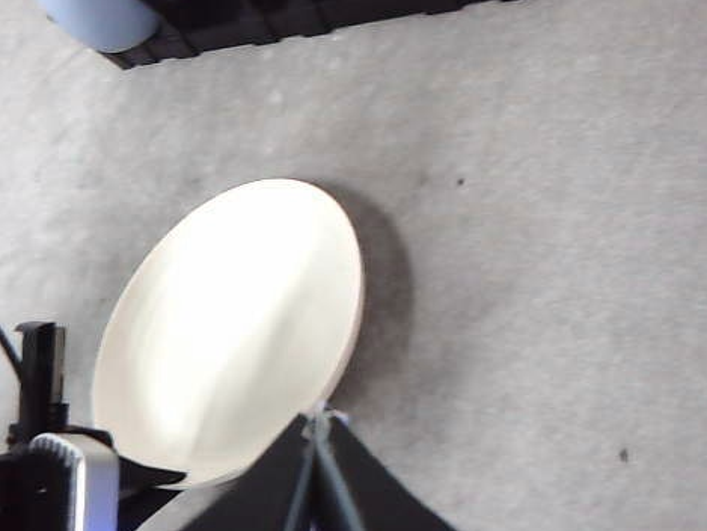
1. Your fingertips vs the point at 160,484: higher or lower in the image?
higher
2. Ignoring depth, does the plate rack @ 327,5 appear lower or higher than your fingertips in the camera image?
higher
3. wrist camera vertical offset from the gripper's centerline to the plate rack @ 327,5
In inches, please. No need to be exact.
4 inches up
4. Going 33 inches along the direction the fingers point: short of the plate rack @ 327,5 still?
no
